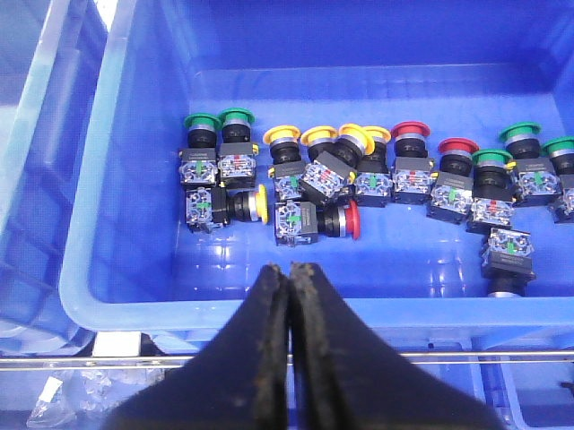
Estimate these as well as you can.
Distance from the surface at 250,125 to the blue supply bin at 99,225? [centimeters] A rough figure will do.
Looks like 24 centimeters.
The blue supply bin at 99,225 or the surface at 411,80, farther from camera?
I'd go with the surface at 411,80.
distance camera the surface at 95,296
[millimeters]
Approximately 245 millimeters.
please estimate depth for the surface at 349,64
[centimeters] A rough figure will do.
Close to 50 centimeters.
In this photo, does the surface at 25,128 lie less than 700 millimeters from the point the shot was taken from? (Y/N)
Y
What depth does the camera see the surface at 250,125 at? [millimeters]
Its depth is about 473 millimeters.
